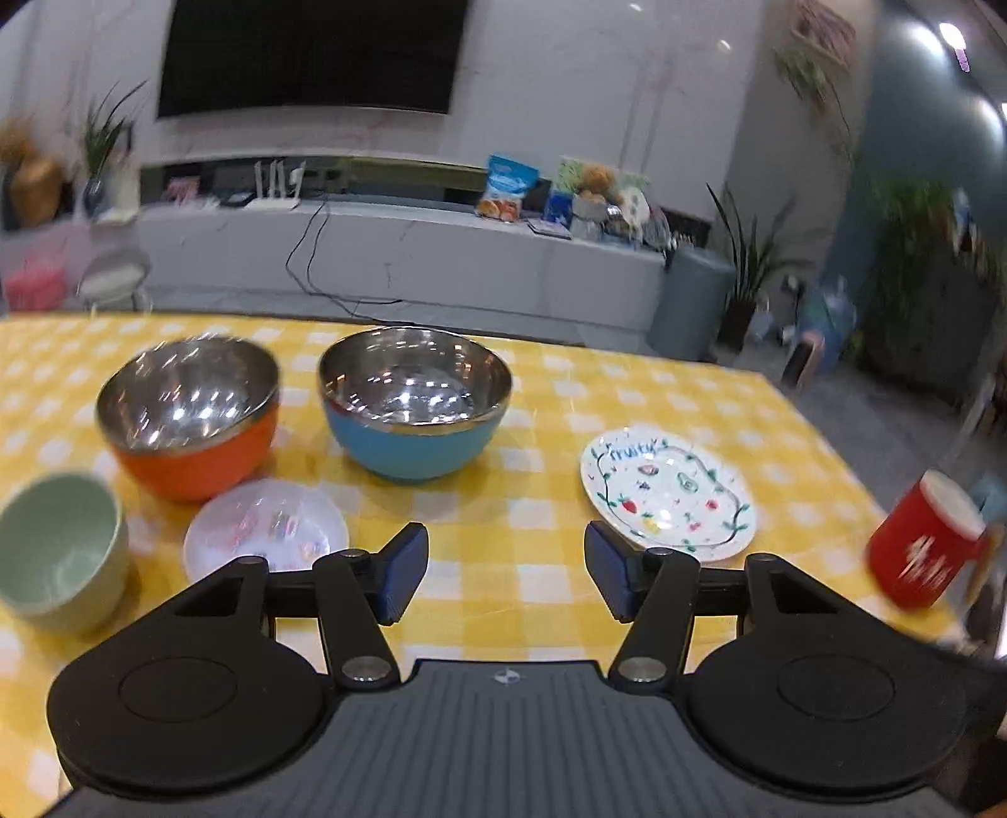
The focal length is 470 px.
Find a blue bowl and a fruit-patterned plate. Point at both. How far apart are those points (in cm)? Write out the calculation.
Blue bowl: pixel (415, 403), depth ≈ 30.9 cm
Fruit-patterned plate: pixel (667, 494), depth ≈ 32.5 cm
Difference across the image ≈ 18.9 cm
Depth difference = 32.5 - 30.9 = 1.6 cm
Total distance = √(difference across the image² + depth difference²) = √(18.9² + 1.6²) = 19.0 cm
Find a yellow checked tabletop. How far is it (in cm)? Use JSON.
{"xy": [541, 567], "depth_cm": 26.1}
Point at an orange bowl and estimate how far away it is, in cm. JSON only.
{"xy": [192, 419], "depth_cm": 25.3}
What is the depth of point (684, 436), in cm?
40.9
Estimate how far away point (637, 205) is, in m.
1.608
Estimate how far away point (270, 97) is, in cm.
119.9
